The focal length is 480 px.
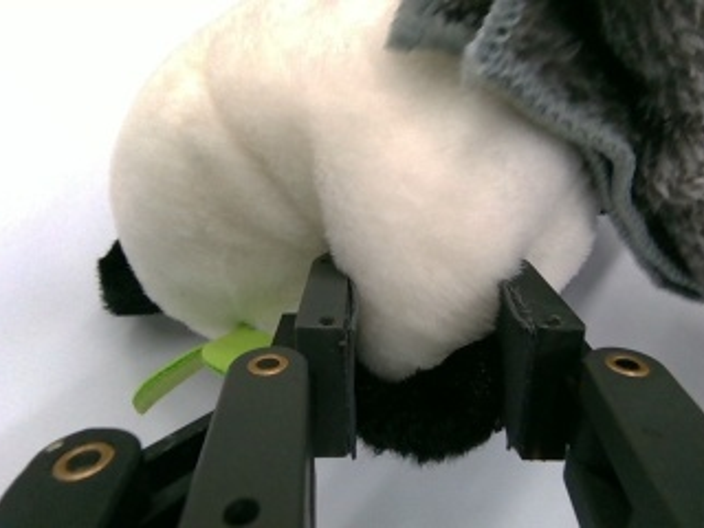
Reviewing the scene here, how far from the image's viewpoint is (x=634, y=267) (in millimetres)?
233

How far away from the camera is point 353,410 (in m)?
0.079

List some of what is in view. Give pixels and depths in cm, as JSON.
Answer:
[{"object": "green tag", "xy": [188, 366], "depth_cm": 15.5}, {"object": "toy", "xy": [350, 166], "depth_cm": 8.6}]

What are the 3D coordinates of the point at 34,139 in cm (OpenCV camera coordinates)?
(-13.0, -5.1, 20.1)

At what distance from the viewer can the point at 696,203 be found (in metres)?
0.100

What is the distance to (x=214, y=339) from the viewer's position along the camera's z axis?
126 millimetres

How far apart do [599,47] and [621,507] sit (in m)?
0.085

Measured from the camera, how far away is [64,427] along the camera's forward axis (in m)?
0.141

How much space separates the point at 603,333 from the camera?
204mm

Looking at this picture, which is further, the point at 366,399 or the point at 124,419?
the point at 124,419

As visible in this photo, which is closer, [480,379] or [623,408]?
[623,408]

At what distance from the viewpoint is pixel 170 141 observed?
0.310 feet

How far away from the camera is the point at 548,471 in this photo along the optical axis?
16.1 centimetres

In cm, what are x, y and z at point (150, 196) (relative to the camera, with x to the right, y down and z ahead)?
(-4.2, -1.4, 10.1)

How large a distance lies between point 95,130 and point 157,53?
65 mm

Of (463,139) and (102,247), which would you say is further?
(102,247)

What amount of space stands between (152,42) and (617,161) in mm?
243

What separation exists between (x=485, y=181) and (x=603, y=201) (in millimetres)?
30
